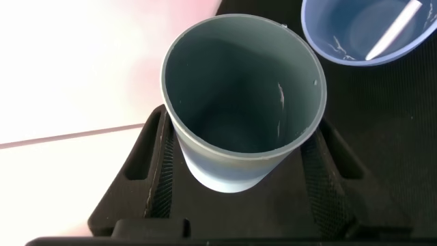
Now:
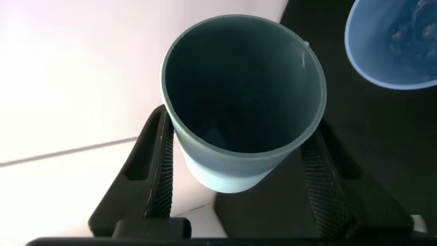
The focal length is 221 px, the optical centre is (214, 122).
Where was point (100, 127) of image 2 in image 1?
out of view
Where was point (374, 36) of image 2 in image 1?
[318, 23]
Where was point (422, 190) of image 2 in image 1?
hidden
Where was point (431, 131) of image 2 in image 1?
[355, 119]
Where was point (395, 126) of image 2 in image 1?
[326, 117]
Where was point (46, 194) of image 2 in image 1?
out of view
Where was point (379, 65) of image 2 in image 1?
[326, 49]
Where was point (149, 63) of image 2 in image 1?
[54, 34]
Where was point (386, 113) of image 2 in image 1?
hidden
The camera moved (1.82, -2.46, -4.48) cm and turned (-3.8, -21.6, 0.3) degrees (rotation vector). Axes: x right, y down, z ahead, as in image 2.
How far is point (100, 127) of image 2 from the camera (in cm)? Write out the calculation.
In image 1: out of view, so can't triangulate
Depth by eye ~ 35.7 cm
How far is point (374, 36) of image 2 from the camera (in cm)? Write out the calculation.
In image 1: (318, 23)
Lens distortion: small
Corrected for the turn = (318, 23) rotated by (3.8, 21.6, -0.3) degrees = (457, -33)
Parallax in x = 457 - 374 = 83 px
Pixels from centre = 457 - 214 = 243 px
Depth = (focal length * move right - pixels from centre * move ahead) / parallax = (221 * 1.82 - 243 * (-4.48)) / 83 = (402.22 - (-1088.64)) / 83 = 1490.86 / 83 = 18.0 cm
